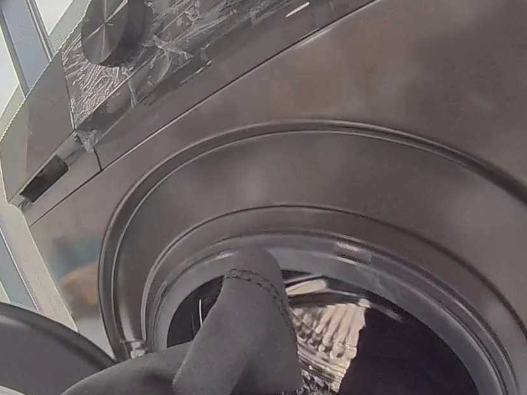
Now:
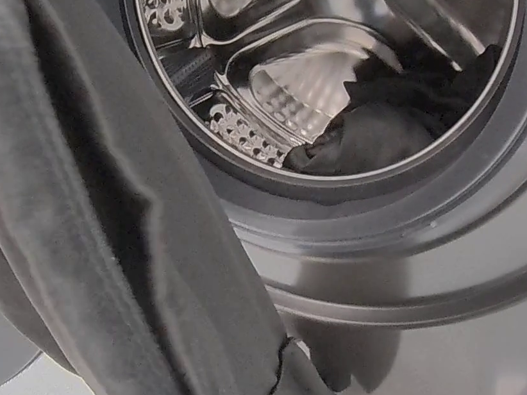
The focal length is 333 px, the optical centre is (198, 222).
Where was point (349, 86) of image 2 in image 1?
[364, 335]
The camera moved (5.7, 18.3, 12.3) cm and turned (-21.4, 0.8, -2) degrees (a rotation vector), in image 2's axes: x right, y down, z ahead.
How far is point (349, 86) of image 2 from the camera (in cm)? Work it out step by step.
Match in image 1: (364, 335)
Lens distortion: too large to triangulate
Depth by eye ≈ 40.6 cm
